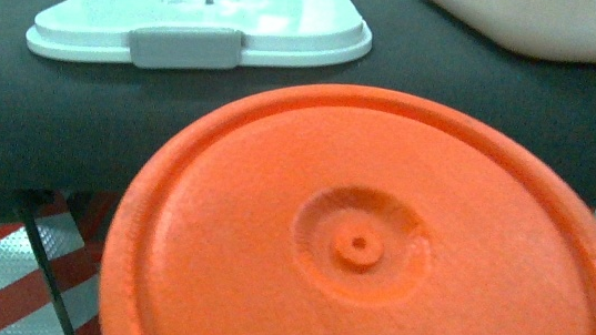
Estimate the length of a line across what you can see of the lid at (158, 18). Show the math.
Real span ≈ 21.5 cm
Edge pixels: (36, 18), (361, 18)
Apparent span = 361 - 36 = 325 px
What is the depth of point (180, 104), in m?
0.252
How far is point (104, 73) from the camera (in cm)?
27.0
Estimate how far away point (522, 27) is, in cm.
26.0
